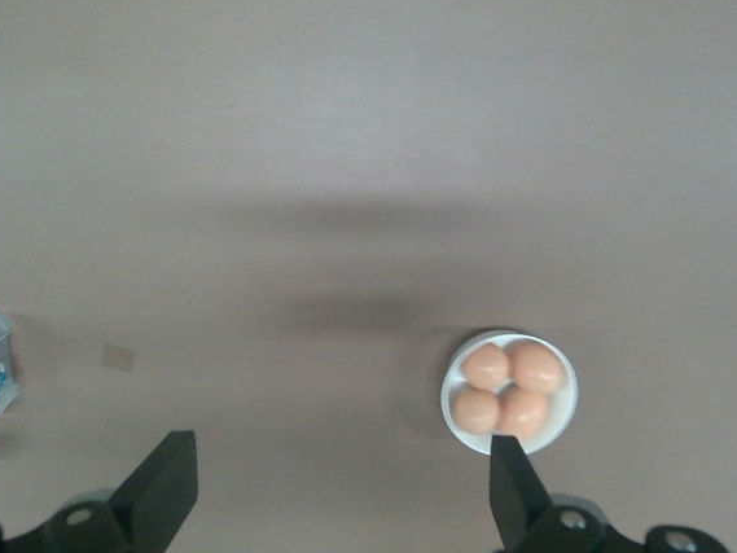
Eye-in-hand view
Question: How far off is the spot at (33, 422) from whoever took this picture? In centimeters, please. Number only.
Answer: 50.6

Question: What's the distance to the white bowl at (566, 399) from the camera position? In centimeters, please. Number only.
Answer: 45.2

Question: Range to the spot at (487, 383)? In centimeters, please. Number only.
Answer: 43.7

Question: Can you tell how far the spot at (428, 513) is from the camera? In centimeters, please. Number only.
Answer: 52.7

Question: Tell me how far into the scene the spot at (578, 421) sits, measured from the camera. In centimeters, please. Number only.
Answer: 50.1

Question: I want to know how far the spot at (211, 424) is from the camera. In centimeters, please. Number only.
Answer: 50.5

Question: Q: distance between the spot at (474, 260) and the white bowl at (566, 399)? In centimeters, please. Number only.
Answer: 15.1

